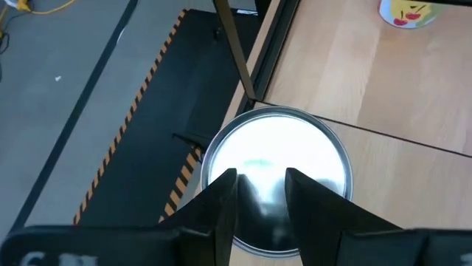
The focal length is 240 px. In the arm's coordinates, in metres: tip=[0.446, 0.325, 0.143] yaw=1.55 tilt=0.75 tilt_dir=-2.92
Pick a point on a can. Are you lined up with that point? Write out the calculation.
Can: pixel (407, 14)
Where the gripper would land if lowered vertically: (261, 178)
Error right in the image ≈ 0.145 m
Error up in the image ≈ 0.184 m
Image right, in the arm's axes = (cos(yaw), sin(yaw)) = (cos(1.55), sin(1.55)) = (0.021, 1.000)
Image up, in the arm's axes = (-sin(yaw), cos(yaw)) = (-1.000, 0.021)
Move = error right * image right + error up * image up = 0.145 * (0.021, 1.000) + 0.184 * (-1.000, 0.021) = (-0.181, 0.149) m
New position = tip + move = (0.446, 0.325) + (-0.181, 0.149) = (0.265, 0.474) m
Length of the move = sqrt((-0.181)^2 + 0.149^2) = 0.234 m
Lined up (within 0.02 m)? 0.234 >= 0.02, so no
